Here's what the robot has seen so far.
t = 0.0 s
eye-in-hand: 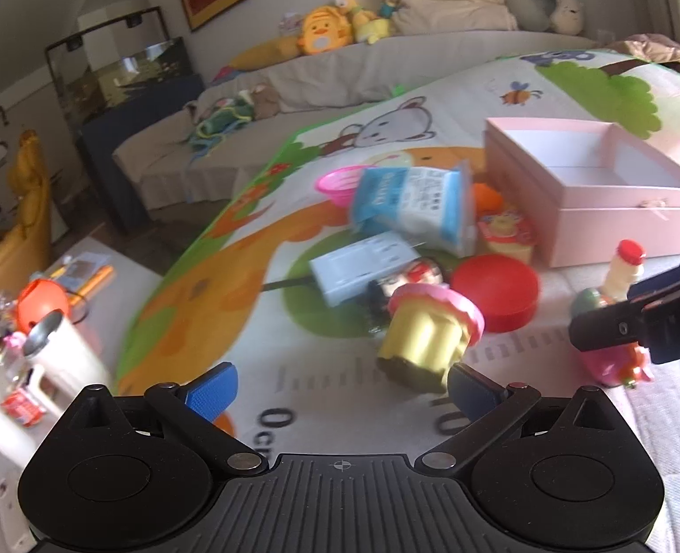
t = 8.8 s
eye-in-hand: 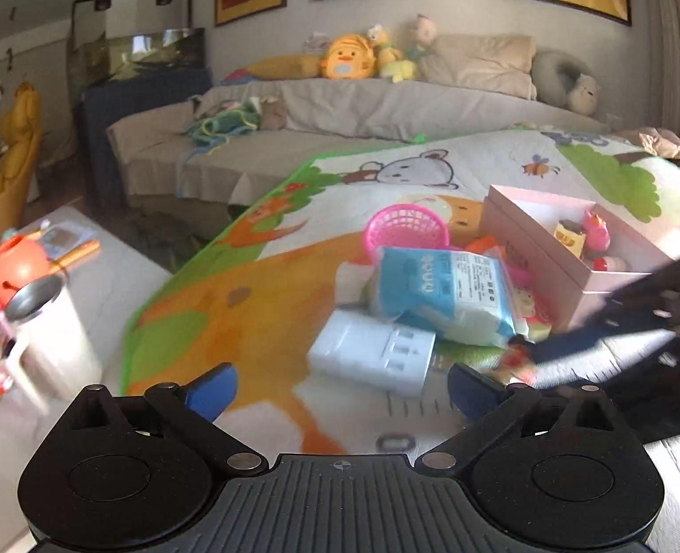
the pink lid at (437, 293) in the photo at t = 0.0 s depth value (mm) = 159
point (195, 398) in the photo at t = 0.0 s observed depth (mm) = 100
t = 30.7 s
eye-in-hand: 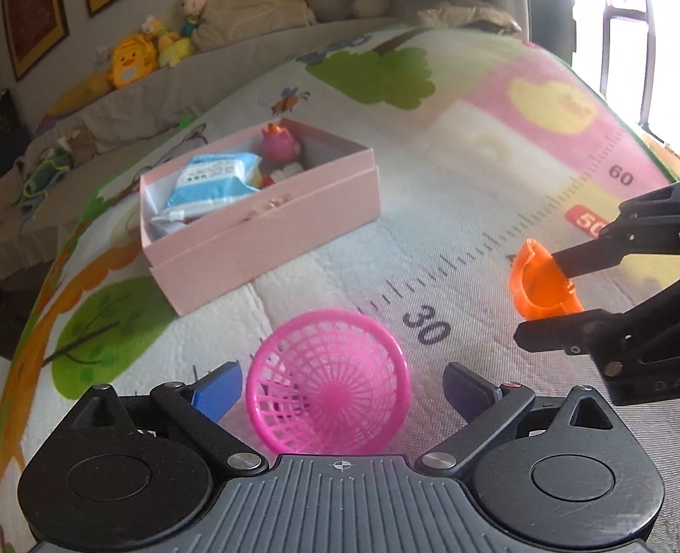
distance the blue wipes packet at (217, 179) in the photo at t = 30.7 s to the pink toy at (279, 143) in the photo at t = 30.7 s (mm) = 125
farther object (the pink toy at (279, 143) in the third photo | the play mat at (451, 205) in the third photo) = pink toy
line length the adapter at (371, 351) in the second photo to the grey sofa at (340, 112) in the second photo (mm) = 1438
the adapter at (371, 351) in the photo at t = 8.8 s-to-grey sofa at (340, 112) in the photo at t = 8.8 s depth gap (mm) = 1190
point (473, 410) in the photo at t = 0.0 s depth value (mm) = 106
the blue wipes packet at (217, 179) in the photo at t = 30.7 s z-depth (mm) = 255
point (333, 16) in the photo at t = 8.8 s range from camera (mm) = 1373
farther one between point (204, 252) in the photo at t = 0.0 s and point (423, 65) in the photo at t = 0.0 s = point (423, 65) in the photo at t = 0.0 s
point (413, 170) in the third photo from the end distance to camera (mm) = 276
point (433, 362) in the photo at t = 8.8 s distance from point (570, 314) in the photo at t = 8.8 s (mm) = 119
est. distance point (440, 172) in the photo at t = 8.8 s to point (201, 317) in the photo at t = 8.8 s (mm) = 580
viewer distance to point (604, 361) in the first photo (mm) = 125
